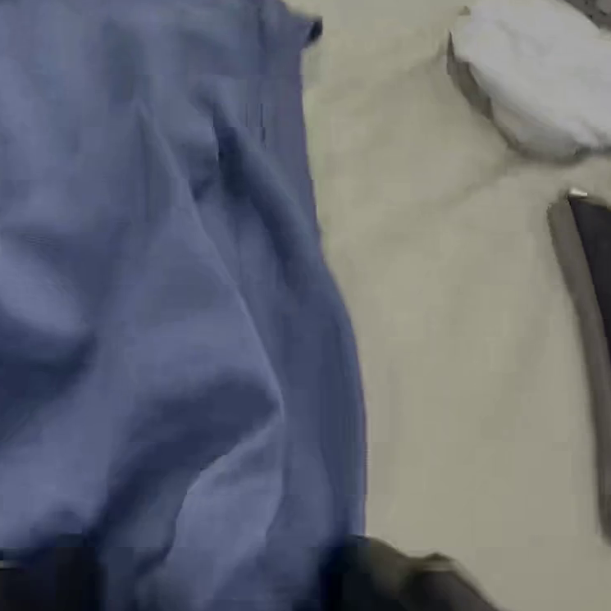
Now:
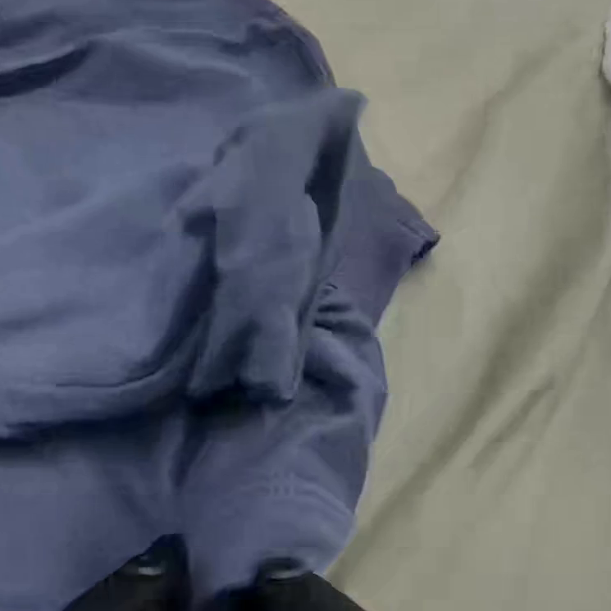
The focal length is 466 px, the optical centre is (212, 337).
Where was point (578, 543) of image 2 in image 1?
[406, 148]
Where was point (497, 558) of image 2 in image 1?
[349, 141]
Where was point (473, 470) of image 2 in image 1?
[329, 109]
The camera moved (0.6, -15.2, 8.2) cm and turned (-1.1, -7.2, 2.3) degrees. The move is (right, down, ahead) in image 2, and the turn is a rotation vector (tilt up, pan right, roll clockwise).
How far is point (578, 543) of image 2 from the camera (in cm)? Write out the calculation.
Same point in image 1: (406, 148)
Lens distortion: too large to triangulate
Depth: about 9.7 cm
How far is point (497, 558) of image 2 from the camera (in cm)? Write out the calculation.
Same point in image 1: (349, 141)
Lens distortion: too large to triangulate
Depth: about 9.9 cm
